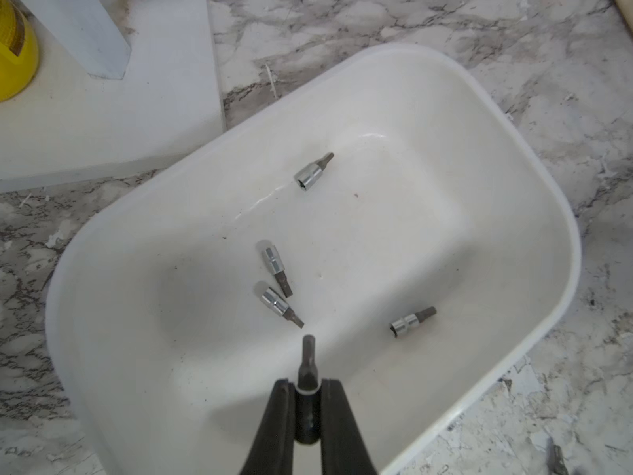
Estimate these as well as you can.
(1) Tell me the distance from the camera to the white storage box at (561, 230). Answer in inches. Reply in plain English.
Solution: It's 5.7 inches away.
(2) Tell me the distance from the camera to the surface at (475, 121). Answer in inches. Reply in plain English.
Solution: It's 6.3 inches away.
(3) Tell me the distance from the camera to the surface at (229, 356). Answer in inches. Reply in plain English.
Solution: It's 6.8 inches away.
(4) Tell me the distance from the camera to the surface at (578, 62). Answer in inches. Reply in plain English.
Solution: It's 9.8 inches away.
